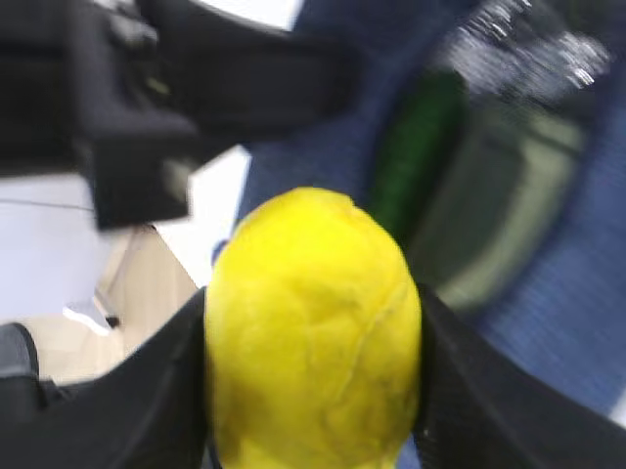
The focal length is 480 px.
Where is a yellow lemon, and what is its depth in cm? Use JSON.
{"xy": [311, 322], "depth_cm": 9.0}
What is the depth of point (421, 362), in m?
0.101
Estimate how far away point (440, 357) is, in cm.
9.0
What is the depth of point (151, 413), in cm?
7.1
